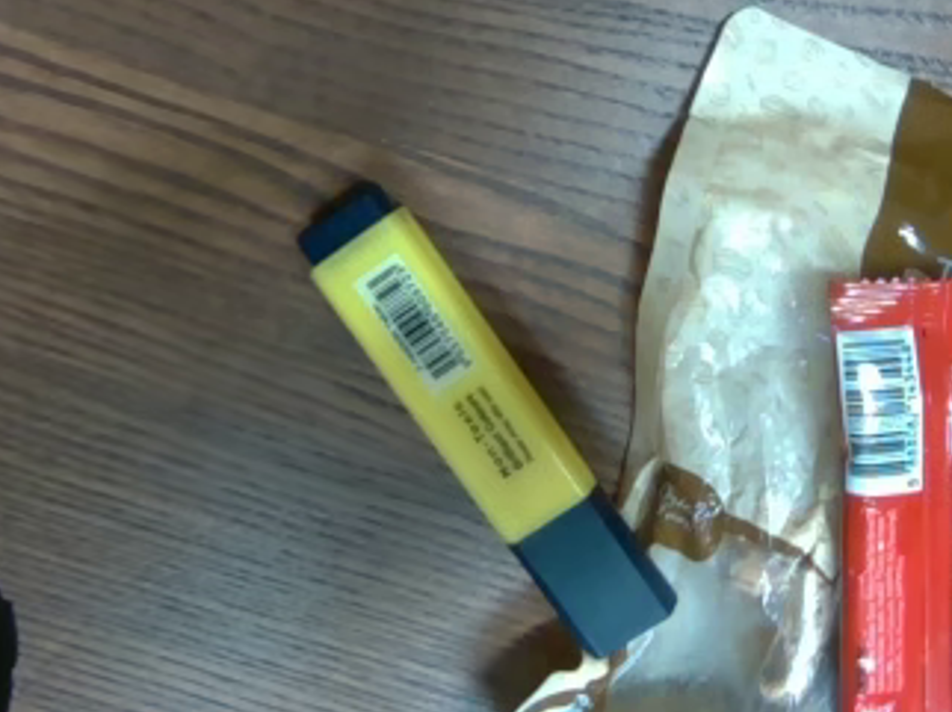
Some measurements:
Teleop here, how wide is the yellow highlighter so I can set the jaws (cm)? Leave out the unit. 2.4
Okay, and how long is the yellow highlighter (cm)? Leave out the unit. 11.6
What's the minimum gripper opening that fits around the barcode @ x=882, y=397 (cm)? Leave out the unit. 1.5
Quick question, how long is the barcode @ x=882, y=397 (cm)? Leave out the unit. 3.2
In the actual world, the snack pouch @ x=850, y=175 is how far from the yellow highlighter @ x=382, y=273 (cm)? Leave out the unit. 10.2
